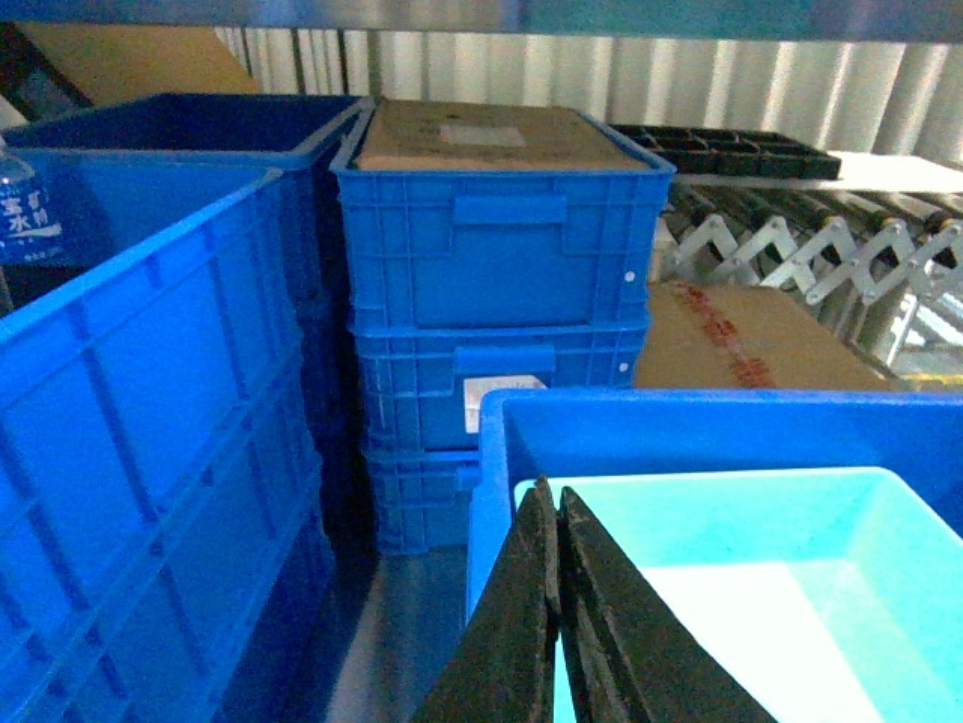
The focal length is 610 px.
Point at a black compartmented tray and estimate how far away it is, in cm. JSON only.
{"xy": [710, 154], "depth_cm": 114.3}
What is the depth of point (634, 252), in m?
0.608
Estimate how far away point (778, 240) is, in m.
1.085
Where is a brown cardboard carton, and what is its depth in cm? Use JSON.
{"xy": [413, 136], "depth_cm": 67.4}
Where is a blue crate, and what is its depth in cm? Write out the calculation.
Position in the image: (453, 249)
Edges: (345, 227), (656, 218)
Apparent size = √((656 − 345)² + (227 − 218)²) = 311 px
Real size ≈ 29.7 cm
Depth = focal length × real size ÷ apparent size = 610 × 29.7 ÷ 311 = 58.3 cm
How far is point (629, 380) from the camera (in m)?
0.682
